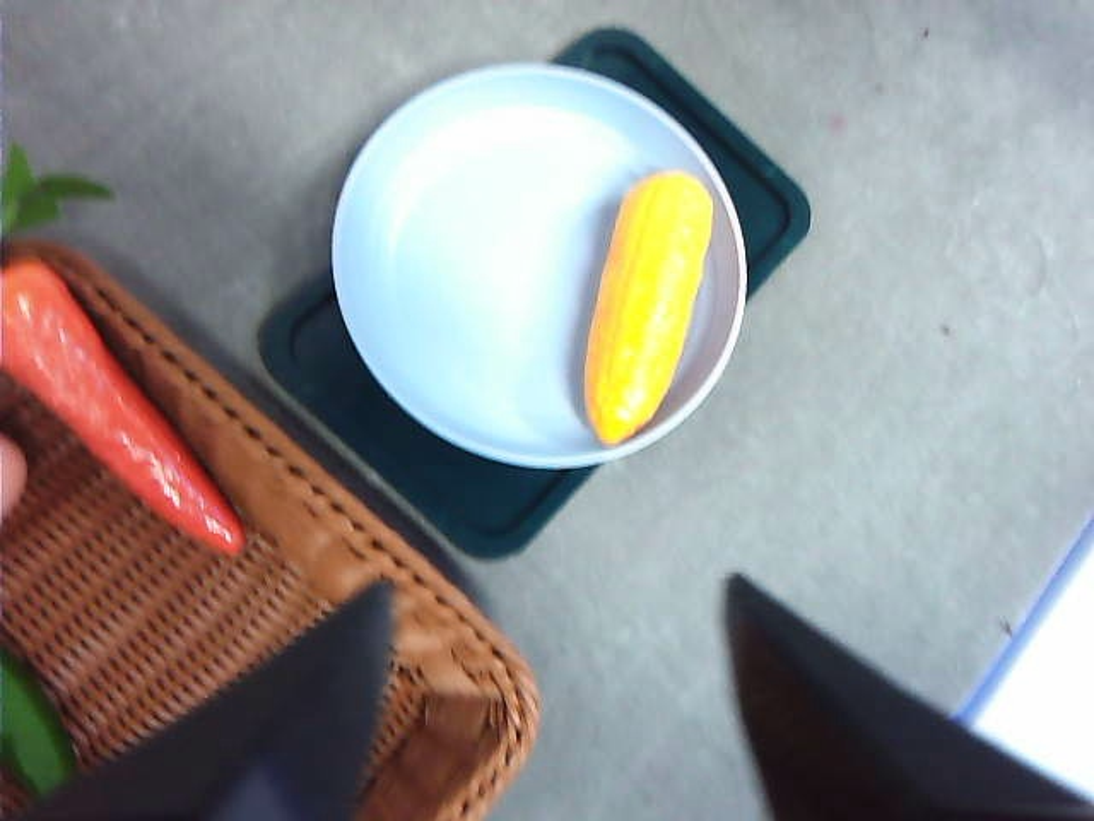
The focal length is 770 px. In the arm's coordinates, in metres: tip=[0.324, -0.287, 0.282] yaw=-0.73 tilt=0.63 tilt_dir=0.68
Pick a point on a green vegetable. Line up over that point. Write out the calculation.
Green vegetable: at (31, 197)
Where the gripper would land: (500, 610)
Gap right in the image ≈ -0.183 m
Gap up in the image ≈ 0.150 m
Image right, in the arm's axes = (cos(yaw), sin(yaw)) = (cos(-0.73), sin(-0.73)) = (0.745, -0.667)
Image up, in the arm's axes = (-sin(yaw), cos(yaw)) = (0.667, 0.745)
Move = gap right × image right + gap up × image up = -0.183 × (0.745, -0.667) + 0.150 × (0.667, 0.745) = (-0.036, 0.234) m
New position = tip + move = (0.324, -0.287) + (-0.036, 0.234) = (0.288, -0.053) m
Distance to move = √((-0.036)² + 0.234²) = 0.237 m
Already lined up (within 0.02 m)? 0.237 ≥ 0.02, so no
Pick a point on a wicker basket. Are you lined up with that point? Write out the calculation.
Wicker basket: at (134, 623)
Where the gripper would land: (500, 610)
Gap right in the image ≈ -0.158 m
Gap up in the image ≈ -0.005 m
Image right, in the arm's axes = (cos(yaw), sin(yaw)) = (cos(-0.73), sin(-0.73)) = (0.745, -0.667)
Image up, in the arm's axes = (-sin(yaw), cos(yaw)) = (0.667, 0.745)
Move = gap right × image right + gap up × image up = -0.158 × (0.745, -0.667) + (-0.005) × (0.667, 0.745) = (-0.121, 0.102) m
New position = tip + move = (0.324, -0.287) + (-0.121, 0.102) = (0.203, -0.185) m
Distance to move = √((-0.121)² + 0.102²) = 0.158 m
Lined up (within 0.02 m)? 0.158 ≥ 0.02, so no
